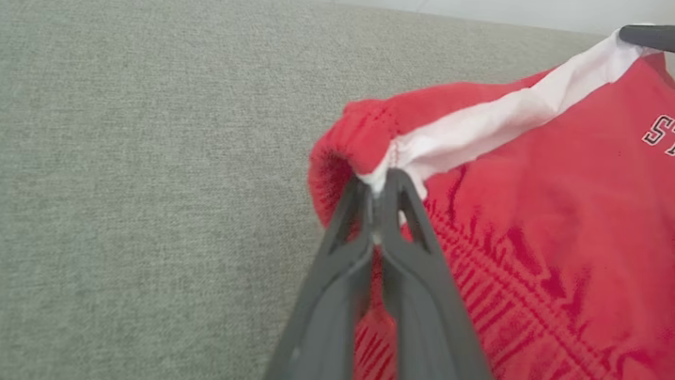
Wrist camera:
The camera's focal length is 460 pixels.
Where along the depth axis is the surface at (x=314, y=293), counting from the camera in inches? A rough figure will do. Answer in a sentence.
I'd say 3 in.

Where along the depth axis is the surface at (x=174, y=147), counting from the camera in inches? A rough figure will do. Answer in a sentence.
I'd say 7 in.

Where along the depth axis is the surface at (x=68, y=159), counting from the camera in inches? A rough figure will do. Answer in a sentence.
I'd say 7 in.

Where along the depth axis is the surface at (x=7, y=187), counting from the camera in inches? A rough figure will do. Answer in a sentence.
I'd say 6 in.

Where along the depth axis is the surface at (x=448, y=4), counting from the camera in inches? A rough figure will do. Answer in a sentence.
I'd say 20 in.

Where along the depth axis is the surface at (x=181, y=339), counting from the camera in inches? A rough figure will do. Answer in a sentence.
I'd say 6 in.

